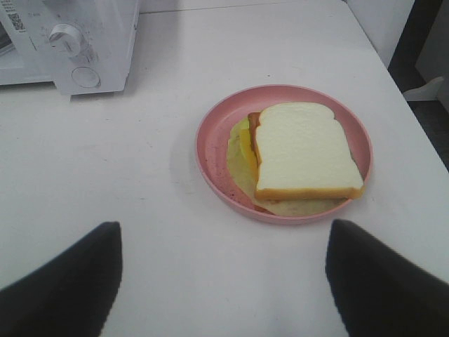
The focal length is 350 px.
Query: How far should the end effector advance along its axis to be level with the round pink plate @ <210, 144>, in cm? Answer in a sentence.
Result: The remaining forward travel before the fingers are even with the round pink plate @ <210, 144> is 32.9 centimetres.
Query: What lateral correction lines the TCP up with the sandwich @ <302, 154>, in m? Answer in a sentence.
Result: The sideways correction needed to align the end effector with the sandwich @ <302, 154> is 0.091 metres right.
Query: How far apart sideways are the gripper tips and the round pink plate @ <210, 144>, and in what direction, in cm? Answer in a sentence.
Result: The left/right gap between the gripper fingers and the round pink plate @ <210, 144> measures 1.2 centimetres left.
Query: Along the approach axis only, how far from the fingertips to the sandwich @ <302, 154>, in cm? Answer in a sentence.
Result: The fingertips would come level with the sandwich @ <302, 154> after a forward move of 25.6 centimetres.
